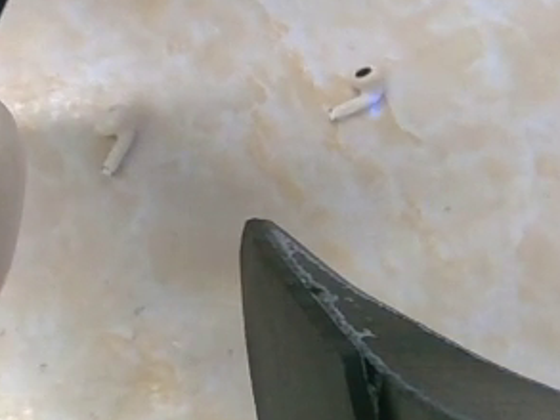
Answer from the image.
(1) The point at (234, 220) is how far from the camera?
[1] 847 millimetres [2] 555 millimetres [3] 364 millimetres [4] 239 millimetres
Solution: [3]
(2) What's the length of the vector from the point at (398, 167) to the point at (538, 243)?
[1] 124 millimetres [2] 64 millimetres [3] 17 millimetres [4] 33 millimetres
Solution: [2]
(3) How far does the camera sit from the point at (148, 325)?
[1] 645 millimetres [2] 100 millimetres [3] 346 millimetres [4] 186 millimetres
Solution: [3]
